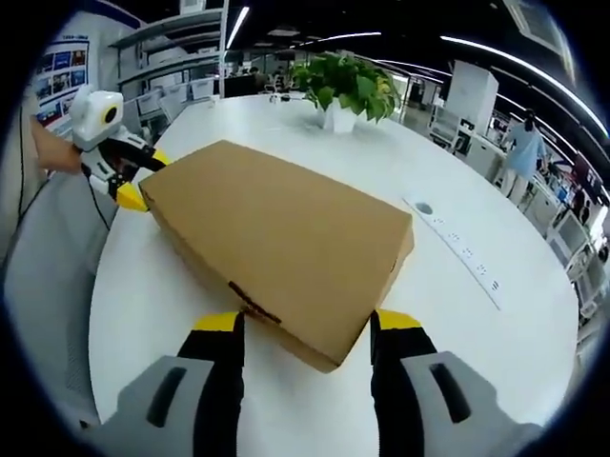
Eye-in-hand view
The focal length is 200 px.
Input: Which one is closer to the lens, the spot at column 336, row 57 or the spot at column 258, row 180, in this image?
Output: spot at column 258, row 180
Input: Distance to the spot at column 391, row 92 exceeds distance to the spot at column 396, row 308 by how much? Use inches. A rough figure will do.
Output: 12
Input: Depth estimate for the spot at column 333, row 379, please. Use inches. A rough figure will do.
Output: 6
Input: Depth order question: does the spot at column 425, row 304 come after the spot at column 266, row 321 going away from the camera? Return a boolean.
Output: true
